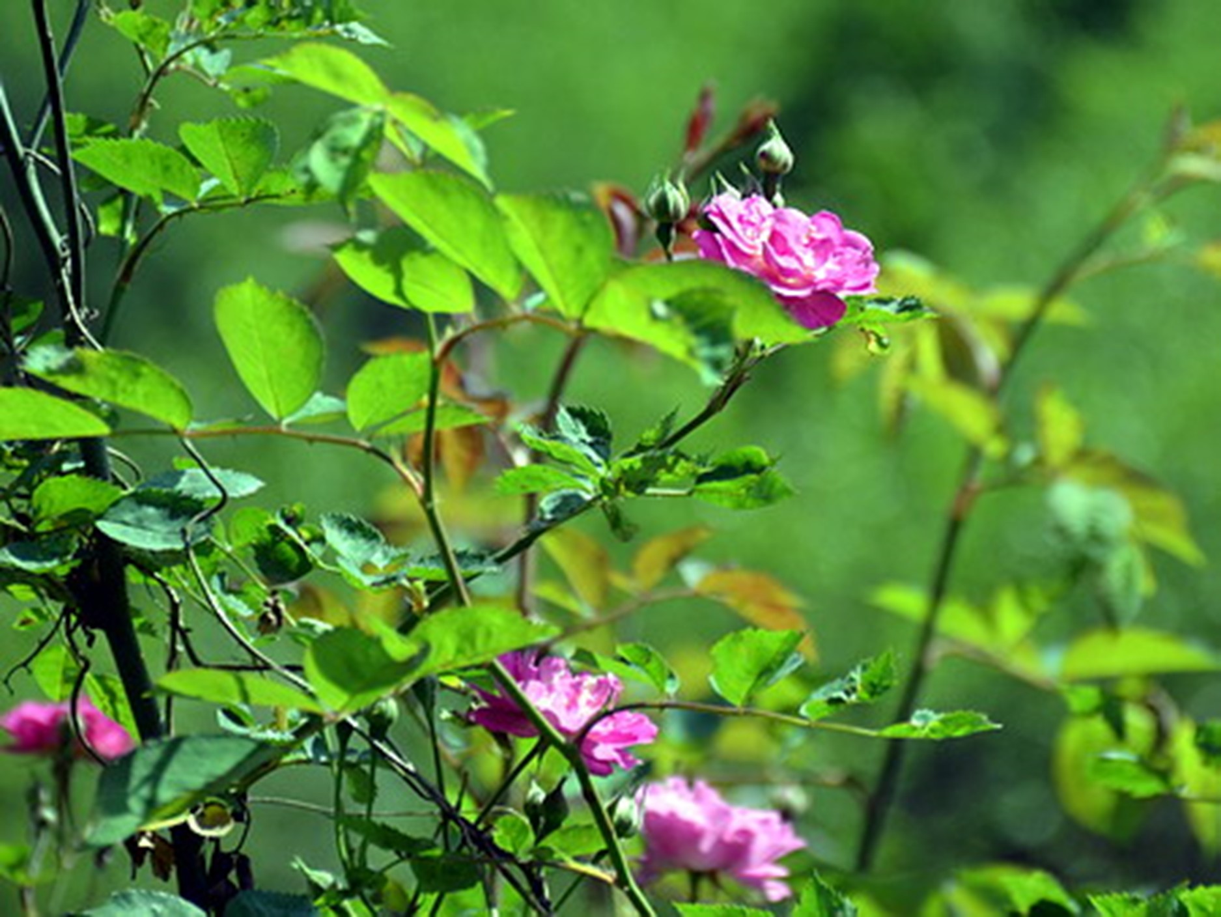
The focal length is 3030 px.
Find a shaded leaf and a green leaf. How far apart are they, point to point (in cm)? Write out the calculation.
Shaded leaf: at (171, 779), depth ≈ 68.6 cm
Green leaf: at (675, 282), depth ≈ 69.8 cm
Gap in the image plane ≈ 16.1 cm
Depth gap = 69.8 - 68.6 = 1.2 cm
Distance = sqrt(gap in the image plane^2 + depth gap^2) = sqrt(16.1^2 + 1.2^2) = 16.1 cm
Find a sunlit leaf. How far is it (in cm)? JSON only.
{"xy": [115, 381], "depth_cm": 72.2}
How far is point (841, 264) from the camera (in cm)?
78.3
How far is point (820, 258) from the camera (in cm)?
78.3
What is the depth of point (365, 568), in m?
0.794
